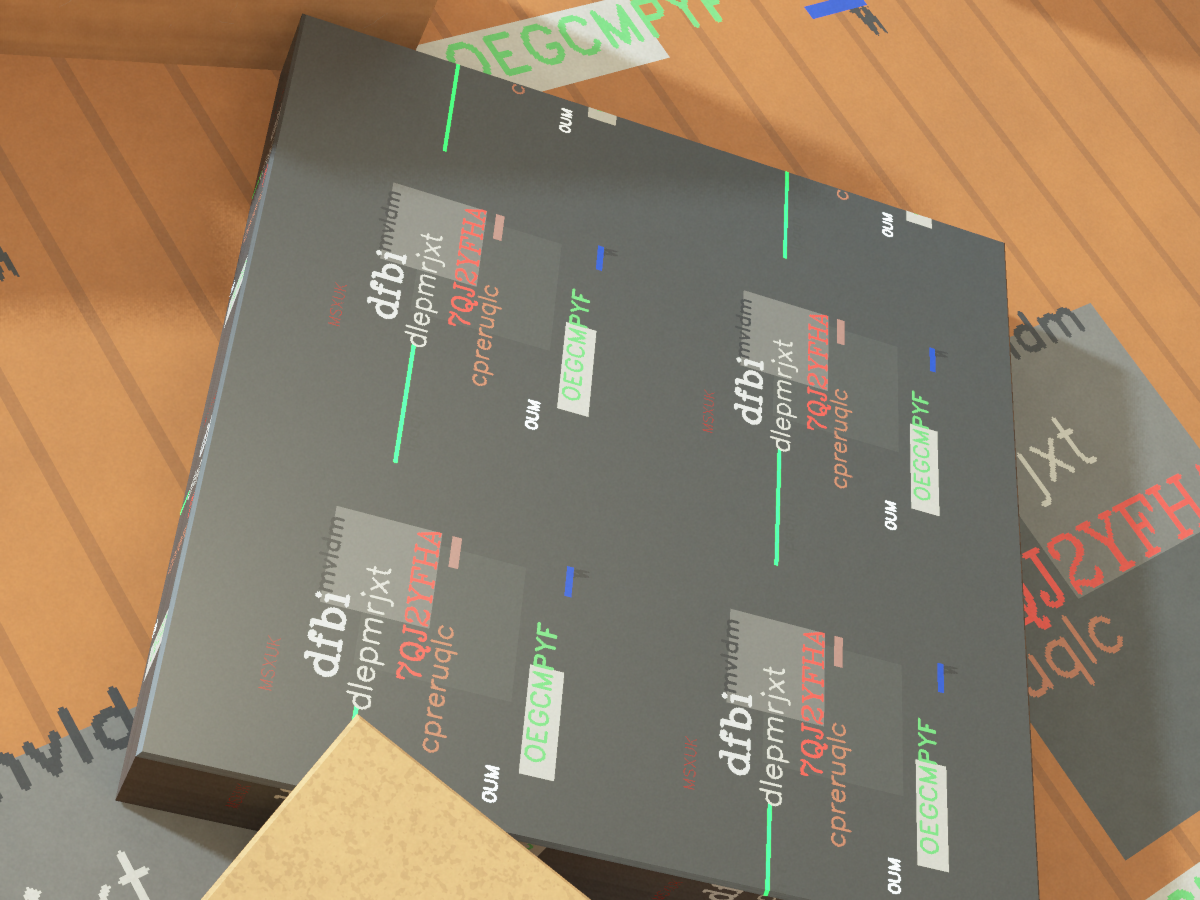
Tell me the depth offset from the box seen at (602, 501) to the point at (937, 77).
From the viewpoint, the point at (937, 77) is farther than the box seen at (602, 501) by approximately 5.4 inches.
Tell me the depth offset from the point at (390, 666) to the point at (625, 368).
From the viewpoint, the point at (625, 368) is farther than the point at (390, 666) by approximately 2.1 inches.
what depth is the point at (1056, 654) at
The point at (1056, 654) lies at roughly 17.3 inches from the camera.
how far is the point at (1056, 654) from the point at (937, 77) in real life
The 3D distance between the point at (937, 77) and the point at (1056, 654) comes to 6.6 inches.
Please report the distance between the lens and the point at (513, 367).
The estimated depth of the point at (513, 367) from the camera is 15.6 inches.
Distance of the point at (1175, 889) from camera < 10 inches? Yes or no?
No
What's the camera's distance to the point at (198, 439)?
From the look of it, the point at (198, 439) is 15.1 inches from the camera.
